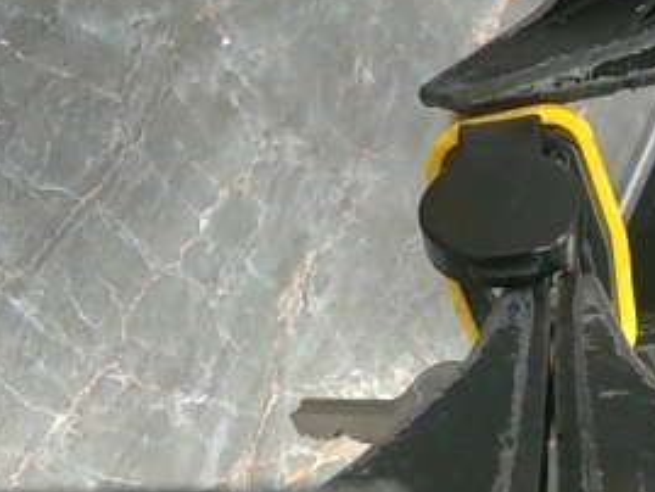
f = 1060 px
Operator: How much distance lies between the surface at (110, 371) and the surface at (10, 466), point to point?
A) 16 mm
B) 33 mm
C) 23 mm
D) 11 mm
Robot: B)
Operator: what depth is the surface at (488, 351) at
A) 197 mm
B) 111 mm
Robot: B)
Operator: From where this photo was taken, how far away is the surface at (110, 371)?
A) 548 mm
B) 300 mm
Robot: B)
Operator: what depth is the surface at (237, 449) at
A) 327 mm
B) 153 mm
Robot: A)
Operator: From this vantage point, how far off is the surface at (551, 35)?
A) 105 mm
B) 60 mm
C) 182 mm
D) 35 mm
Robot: C)
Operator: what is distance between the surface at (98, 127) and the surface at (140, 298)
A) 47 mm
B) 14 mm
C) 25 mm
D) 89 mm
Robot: A)
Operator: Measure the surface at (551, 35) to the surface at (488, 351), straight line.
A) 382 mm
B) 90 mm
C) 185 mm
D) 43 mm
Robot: B)
